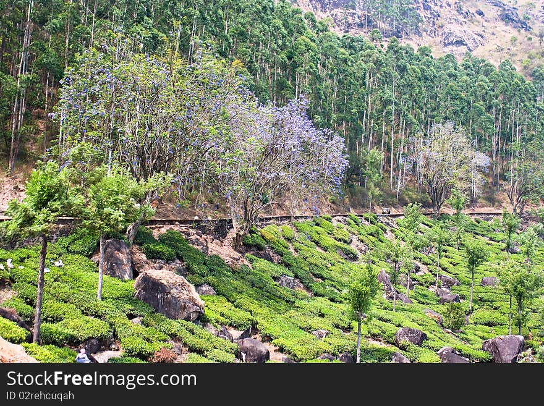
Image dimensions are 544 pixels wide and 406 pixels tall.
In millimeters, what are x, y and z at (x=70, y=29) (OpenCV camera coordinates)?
(-17919, -15367, 35469)

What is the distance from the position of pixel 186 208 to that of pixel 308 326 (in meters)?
15.1

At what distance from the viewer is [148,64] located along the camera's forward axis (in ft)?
75.0

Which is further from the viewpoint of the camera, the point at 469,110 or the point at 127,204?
the point at 469,110

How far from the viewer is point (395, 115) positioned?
232 ft

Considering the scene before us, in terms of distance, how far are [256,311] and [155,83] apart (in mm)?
13631

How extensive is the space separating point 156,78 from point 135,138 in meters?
3.62

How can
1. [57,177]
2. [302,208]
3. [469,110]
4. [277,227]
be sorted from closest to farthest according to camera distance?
[57,177], [277,227], [302,208], [469,110]

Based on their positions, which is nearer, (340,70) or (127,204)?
(127,204)

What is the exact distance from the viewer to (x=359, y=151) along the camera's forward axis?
6184 cm

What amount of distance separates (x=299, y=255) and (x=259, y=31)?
1227 inches

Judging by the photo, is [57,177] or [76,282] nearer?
[57,177]

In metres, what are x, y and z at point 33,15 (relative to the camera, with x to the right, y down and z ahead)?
(-19.27, -15.11, 32.22)

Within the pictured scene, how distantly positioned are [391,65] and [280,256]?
54.5m

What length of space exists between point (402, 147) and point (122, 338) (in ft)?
195

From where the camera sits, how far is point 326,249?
120ft

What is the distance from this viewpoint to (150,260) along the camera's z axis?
2105 centimetres

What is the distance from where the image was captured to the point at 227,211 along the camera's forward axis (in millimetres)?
31469

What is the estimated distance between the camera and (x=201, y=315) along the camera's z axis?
17.6 metres

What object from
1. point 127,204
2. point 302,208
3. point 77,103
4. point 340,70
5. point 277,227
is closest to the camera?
point 127,204

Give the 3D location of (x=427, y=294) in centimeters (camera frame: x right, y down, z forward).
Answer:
(1362, 802, 3500)

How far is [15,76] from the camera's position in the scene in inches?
1251

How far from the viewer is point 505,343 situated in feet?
70.3
